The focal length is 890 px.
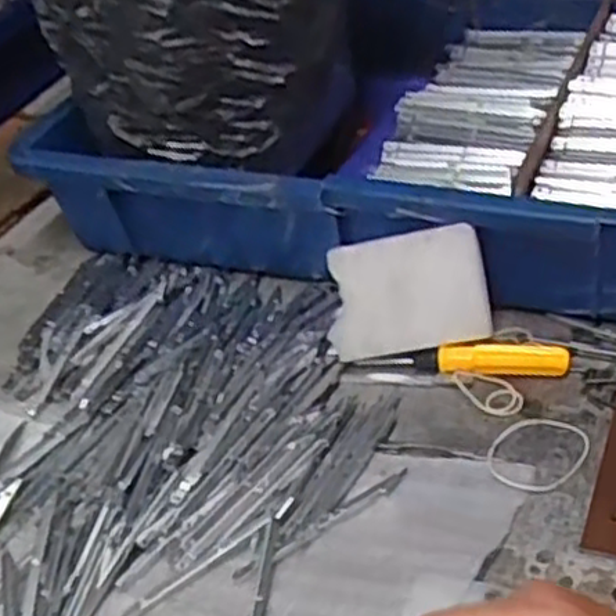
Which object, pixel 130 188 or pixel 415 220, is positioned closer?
pixel 415 220

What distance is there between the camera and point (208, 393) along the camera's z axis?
1.517 feet

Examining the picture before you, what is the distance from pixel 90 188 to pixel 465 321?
23.4cm

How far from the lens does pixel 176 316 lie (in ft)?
1.76

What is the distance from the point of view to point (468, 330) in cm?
46.5

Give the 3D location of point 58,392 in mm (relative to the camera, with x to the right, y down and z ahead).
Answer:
(-132, 48, 508)

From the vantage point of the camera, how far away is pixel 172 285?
22.07 inches

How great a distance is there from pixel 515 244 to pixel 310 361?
12.6 cm

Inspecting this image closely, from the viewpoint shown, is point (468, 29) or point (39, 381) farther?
point (468, 29)

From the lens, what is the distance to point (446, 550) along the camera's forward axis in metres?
0.37

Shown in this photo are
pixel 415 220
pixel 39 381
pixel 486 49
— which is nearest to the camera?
pixel 415 220

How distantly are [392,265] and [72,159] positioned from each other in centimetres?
20.1

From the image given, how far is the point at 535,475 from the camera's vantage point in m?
0.40

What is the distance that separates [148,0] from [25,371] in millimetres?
208

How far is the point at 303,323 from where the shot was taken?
0.51 metres

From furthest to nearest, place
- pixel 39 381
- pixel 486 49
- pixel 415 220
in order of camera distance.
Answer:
pixel 486 49, pixel 39 381, pixel 415 220

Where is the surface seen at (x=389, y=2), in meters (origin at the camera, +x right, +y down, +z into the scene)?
(0.060, -0.205, 0.647)

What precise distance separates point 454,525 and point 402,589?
0.132ft

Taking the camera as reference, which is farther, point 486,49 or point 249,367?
point 486,49

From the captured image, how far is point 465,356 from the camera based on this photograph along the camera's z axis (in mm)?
462

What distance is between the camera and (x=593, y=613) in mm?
246

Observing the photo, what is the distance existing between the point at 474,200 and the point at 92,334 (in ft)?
0.75

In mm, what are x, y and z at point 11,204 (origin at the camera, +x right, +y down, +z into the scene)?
(-193, -64, 654)
